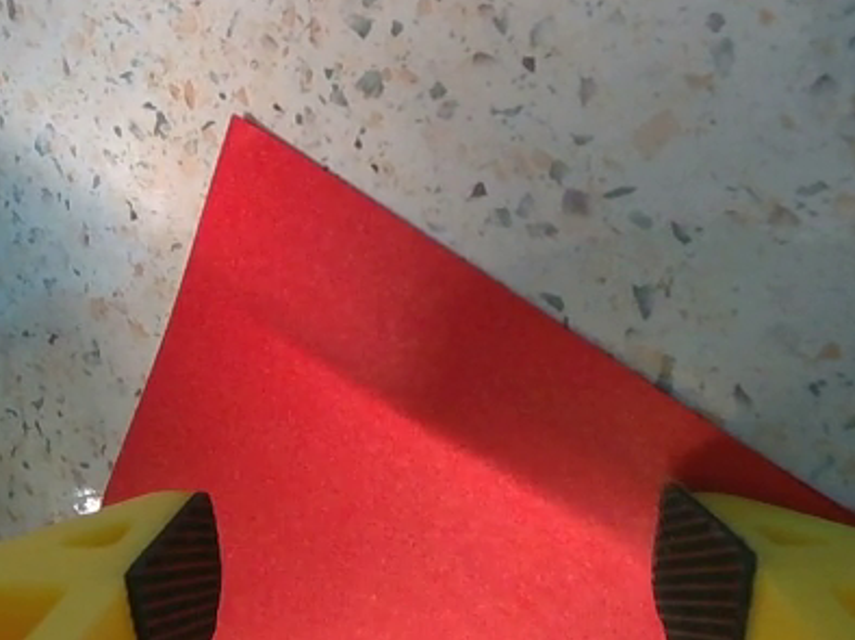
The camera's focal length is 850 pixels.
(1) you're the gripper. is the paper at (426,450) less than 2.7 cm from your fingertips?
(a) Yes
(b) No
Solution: a
